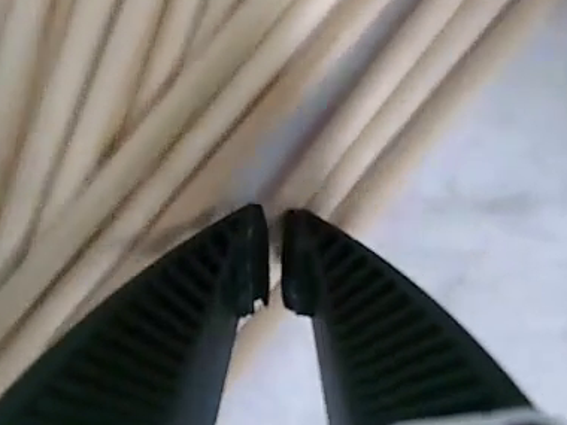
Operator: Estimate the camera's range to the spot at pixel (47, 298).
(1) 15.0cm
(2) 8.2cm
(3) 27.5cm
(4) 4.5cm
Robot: 1
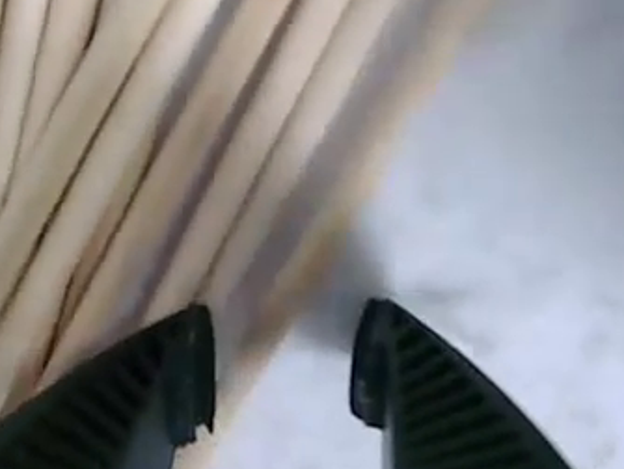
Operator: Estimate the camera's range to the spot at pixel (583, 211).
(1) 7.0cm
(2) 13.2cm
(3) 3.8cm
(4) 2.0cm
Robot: 2
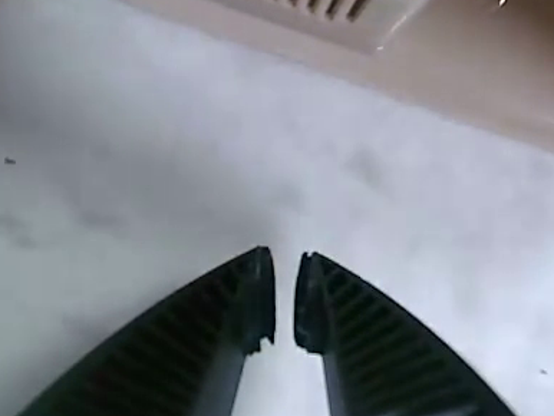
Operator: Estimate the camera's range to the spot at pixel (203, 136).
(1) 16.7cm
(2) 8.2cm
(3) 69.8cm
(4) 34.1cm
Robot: 1
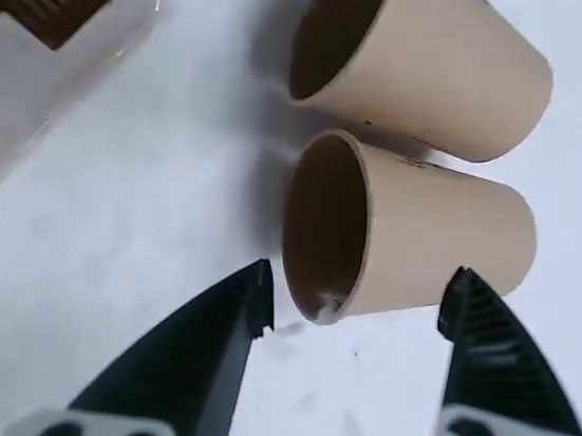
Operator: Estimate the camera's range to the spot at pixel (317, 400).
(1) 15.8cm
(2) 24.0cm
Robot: 2
